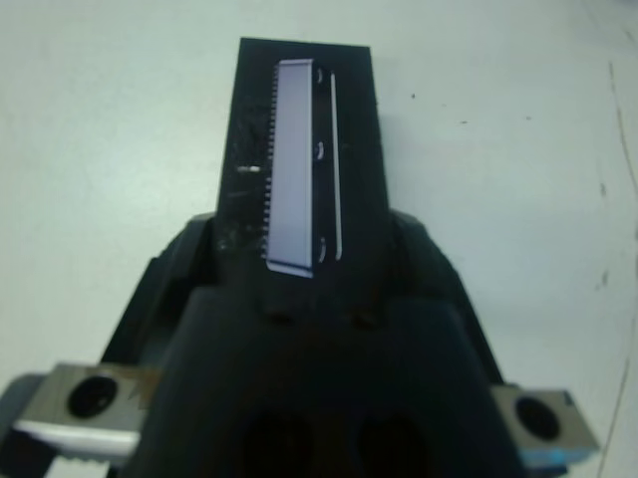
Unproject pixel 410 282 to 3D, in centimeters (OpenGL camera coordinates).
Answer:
(2.9, -1.1, -7.8)

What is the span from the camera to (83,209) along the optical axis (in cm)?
16.3

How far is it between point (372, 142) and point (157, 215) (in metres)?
0.122

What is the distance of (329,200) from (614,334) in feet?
0.606

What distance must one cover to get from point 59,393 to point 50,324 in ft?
0.491

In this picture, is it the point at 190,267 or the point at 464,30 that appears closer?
the point at 190,267

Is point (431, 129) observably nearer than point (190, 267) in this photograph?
No

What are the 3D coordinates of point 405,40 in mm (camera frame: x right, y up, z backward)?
(58, 112, -164)

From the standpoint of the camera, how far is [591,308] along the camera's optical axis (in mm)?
156

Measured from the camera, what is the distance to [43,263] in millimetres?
162

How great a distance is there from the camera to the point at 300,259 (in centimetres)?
8.8

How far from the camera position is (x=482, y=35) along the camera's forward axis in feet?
0.537

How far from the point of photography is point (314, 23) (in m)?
0.166

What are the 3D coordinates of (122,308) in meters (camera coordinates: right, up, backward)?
(-0.098, -0.037, -0.161)

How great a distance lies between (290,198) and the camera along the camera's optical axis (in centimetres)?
9.6

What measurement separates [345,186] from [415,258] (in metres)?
0.033

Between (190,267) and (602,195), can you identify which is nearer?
(190,267)

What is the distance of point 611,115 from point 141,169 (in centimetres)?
26.8

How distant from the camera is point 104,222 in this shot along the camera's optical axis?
16.3 cm

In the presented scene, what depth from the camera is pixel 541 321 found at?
0.156 metres

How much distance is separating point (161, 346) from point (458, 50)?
0.202 m
